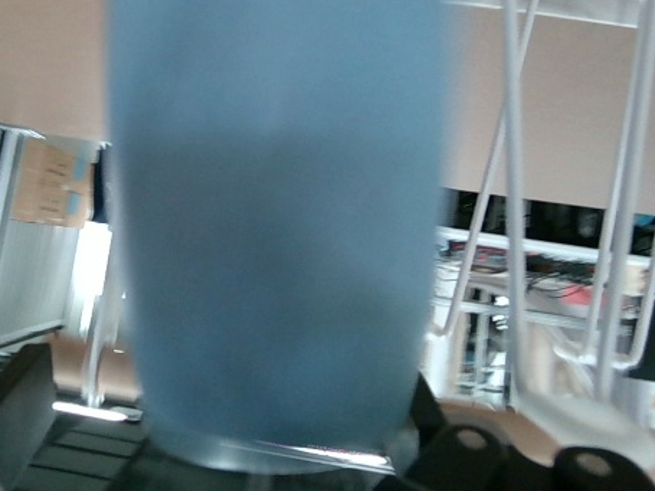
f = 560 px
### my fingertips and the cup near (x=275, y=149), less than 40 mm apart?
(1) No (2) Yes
1

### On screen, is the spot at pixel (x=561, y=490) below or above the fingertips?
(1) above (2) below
2

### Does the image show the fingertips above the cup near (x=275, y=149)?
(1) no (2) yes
1

